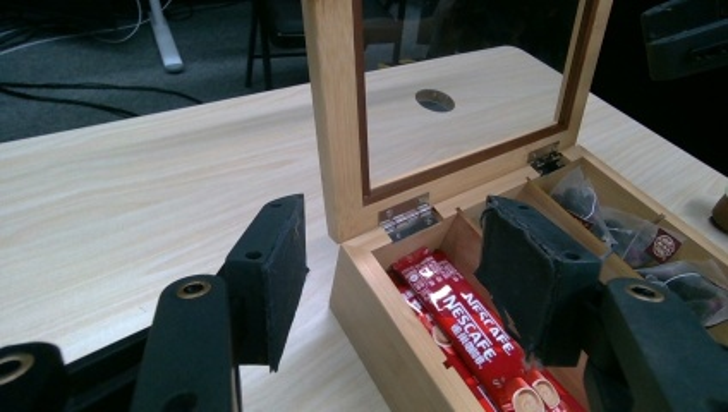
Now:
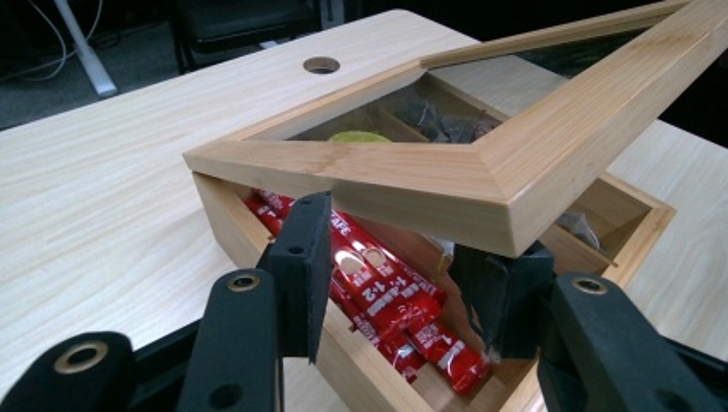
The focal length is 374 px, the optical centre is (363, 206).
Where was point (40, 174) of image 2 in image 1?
[141, 183]
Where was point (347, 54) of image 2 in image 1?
[462, 91]
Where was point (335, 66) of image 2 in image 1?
[449, 104]
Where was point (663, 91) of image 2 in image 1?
out of view
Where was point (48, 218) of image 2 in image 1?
[148, 242]
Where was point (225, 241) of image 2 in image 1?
[355, 323]
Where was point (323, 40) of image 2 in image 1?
[435, 70]
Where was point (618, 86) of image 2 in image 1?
out of view
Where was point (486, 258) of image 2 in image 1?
on the gripper
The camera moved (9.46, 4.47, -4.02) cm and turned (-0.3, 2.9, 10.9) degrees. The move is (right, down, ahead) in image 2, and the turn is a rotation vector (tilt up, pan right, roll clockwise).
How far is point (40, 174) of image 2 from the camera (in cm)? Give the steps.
Same point in image 1: (141, 183)
Lens distortion: small
Corrected for the turn = (141, 183) rotated by (0.3, -2.9, -10.9) degrees = (114, 226)
Parallax in x = 114 - 40 = 74 px
Pixels from centre = 114 - 363 = -249 px
Depth = (focal length × move right - pixels from centre × move ahead) / parallax = (374 × 9.46 - (-249) × (-4.02)) / 74 = (3538.04 - 1000.98) / 74 = 2537.06 / 74 = 34.3 cm
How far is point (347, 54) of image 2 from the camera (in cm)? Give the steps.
Same point in image 1: (462, 91)
Lens distortion: small
Corrected for the turn = (462, 91) rotated by (0.3, -2.9, -10.9) degrees = (419, 75)
Parallax in x = 419 - 347 = 72 px
Pixels from centre = 419 - 363 = 56 px
Depth = (focal length × move right - pixels from centre × move ahead) / parallax = (374 × 9.46 - 56 × (-4.02)) / 72 = (3538.04 - (-225.12)) / 72 = 3763.16 / 72 = 52.3 cm
